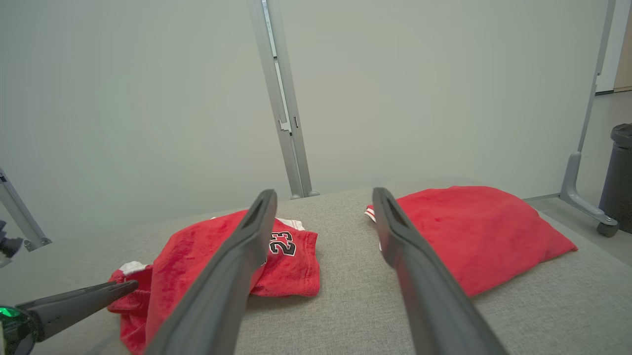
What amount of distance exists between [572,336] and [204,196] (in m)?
0.903

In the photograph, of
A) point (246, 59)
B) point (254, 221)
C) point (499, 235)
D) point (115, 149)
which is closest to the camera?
point (254, 221)

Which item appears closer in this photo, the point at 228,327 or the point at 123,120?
the point at 228,327

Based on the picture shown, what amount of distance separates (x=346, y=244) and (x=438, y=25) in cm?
70.2

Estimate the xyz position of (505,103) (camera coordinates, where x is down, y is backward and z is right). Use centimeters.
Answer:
(-23.7, -76.8, 61.9)

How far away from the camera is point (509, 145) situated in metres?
0.821

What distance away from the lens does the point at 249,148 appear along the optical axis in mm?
799

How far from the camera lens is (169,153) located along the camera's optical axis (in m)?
0.795

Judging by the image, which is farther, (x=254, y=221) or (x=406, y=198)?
(x=406, y=198)

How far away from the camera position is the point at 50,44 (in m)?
0.662

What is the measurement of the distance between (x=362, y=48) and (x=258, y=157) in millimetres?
463

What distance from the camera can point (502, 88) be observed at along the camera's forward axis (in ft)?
2.464

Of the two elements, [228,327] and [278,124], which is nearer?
[228,327]

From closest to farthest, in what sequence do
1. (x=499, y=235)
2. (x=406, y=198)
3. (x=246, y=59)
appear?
1. (x=499, y=235)
2. (x=406, y=198)
3. (x=246, y=59)

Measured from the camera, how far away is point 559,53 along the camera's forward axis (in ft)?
2.342

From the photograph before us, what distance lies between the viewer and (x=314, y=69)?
2.372 ft

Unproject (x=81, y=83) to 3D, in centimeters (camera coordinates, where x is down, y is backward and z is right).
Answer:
(-28.2, -70.6, -70.7)

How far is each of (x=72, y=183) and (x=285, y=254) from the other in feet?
3.224

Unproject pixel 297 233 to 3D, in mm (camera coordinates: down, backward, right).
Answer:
(75, -316, -21)

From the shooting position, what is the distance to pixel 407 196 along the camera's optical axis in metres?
0.393

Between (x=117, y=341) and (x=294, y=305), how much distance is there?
206 millimetres

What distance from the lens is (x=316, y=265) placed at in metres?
0.298

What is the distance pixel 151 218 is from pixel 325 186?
2.119ft
